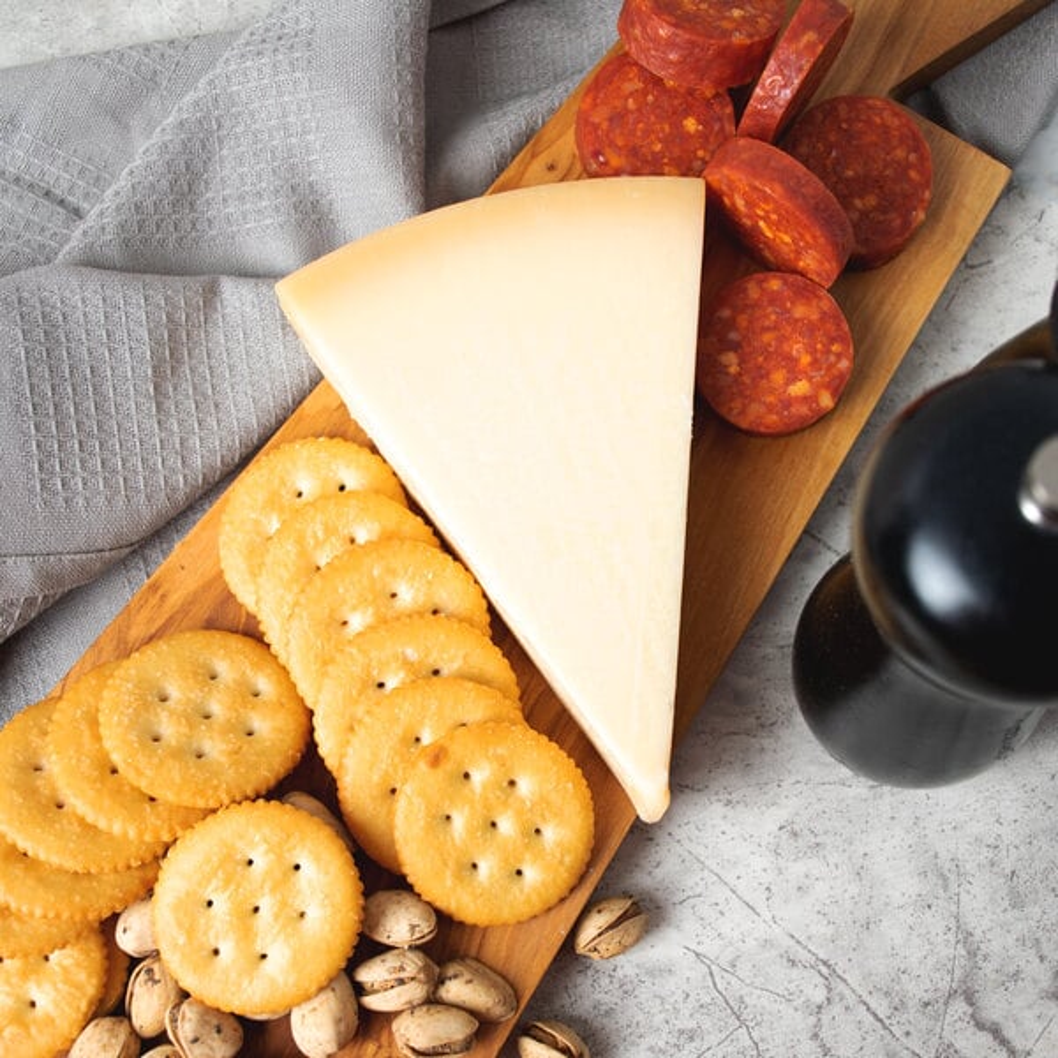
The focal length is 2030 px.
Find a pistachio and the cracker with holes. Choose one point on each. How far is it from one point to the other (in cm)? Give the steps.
Pistachio: pixel (395, 979), depth ≈ 43.6 cm
Cracker with holes: pixel (256, 907), depth ≈ 43.8 cm
Offset in the image plane ≈ 3.4 cm
Depth offset = 43.8 - 43.6 = 0.2 cm
Distance = √(offset in the image plane² + depth offset²) = √(3.4² + 0.2²) = 3.4 cm
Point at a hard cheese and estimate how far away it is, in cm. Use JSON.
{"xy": [542, 420], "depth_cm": 45.9}
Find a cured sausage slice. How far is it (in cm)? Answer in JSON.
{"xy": [868, 170], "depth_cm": 48.1}
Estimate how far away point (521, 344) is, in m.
0.462
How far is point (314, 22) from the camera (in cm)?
50.6
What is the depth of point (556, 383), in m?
0.460
